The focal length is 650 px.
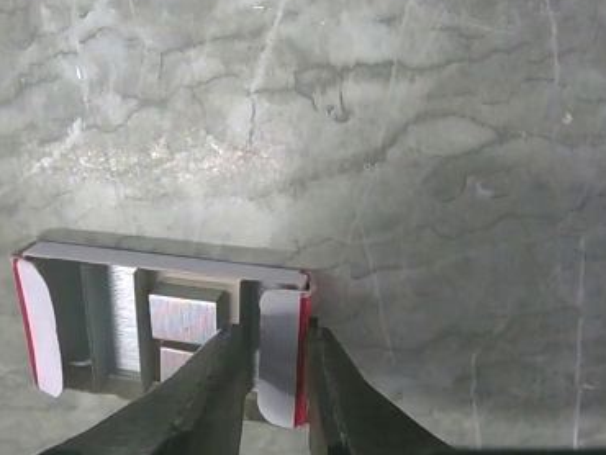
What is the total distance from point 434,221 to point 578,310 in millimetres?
37

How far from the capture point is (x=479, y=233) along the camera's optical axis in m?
0.135

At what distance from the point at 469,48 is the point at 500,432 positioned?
90 millimetres

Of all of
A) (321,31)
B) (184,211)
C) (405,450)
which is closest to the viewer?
(405,450)

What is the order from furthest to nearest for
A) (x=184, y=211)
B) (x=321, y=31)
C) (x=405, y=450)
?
(x=184, y=211)
(x=321, y=31)
(x=405, y=450)

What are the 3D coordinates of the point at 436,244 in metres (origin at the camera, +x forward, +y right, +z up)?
(0.137, 0.028, -0.004)

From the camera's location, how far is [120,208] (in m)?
0.148

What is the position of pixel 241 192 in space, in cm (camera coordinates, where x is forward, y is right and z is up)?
(14.1, -1.3, 0.8)

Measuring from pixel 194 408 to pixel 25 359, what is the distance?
0.319 feet

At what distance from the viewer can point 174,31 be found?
5.12 inches

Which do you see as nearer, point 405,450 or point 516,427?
point 405,450

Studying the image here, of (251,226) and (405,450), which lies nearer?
(405,450)

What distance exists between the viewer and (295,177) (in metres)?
0.137

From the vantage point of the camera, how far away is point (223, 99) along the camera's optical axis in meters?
0.134

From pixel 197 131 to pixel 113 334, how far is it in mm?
56

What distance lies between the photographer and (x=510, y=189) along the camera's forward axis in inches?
5.12

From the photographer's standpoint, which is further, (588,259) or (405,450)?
(588,259)

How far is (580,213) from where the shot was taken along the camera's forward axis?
0.129 m

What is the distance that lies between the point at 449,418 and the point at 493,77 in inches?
3.18

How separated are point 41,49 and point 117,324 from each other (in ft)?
0.213

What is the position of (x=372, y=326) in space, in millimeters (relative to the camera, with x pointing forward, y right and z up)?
(148, 16, -23)

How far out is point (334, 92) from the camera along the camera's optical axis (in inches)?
5.08

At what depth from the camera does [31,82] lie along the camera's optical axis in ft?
0.460
